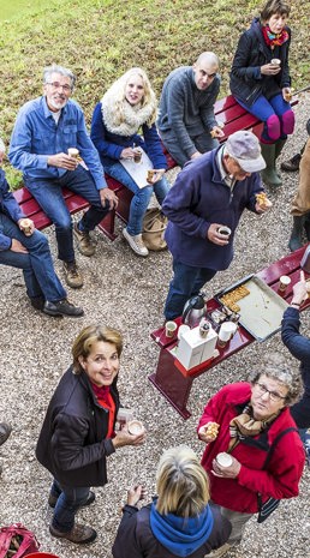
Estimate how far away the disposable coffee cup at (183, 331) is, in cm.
460.4
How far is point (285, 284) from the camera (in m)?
5.156
